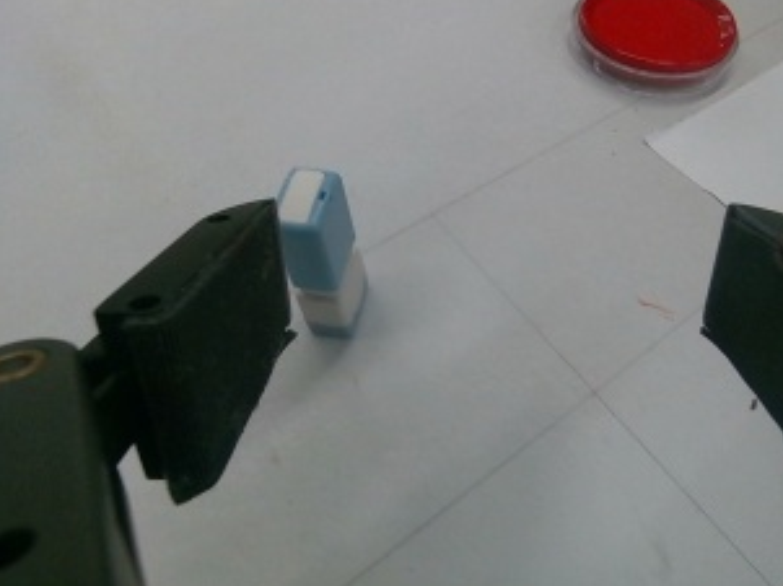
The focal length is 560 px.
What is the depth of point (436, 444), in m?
0.173
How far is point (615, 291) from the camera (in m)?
0.205
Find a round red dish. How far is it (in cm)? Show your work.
Position in the image: (654, 22)
Endpoints: (579, 28), (735, 28)
Size in the image = 735 − 579 = 156 px
Real size ≈ 7.5 cm
Distance = focal length × real size ÷ size in the image = 560 × 7.5 ÷ 156 = 26.9 cm
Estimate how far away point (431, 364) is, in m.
0.188
